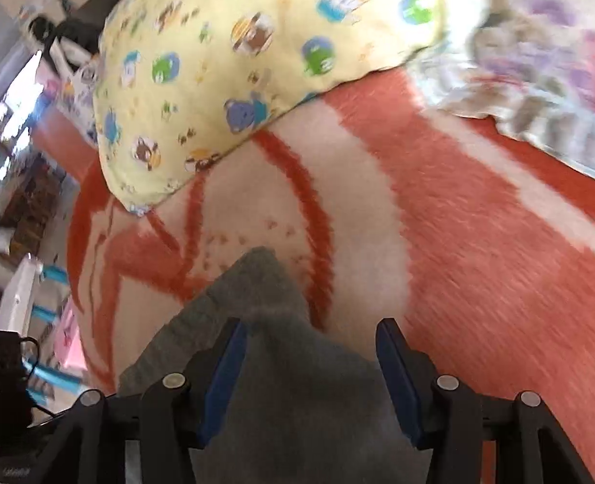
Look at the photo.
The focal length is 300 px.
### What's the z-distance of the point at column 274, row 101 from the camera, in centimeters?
19.6 cm

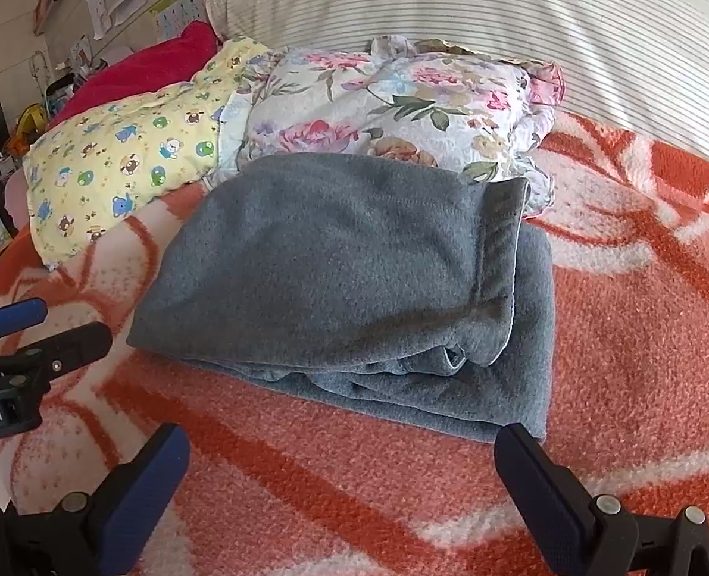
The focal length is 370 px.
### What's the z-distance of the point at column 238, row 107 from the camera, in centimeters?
47.6 cm

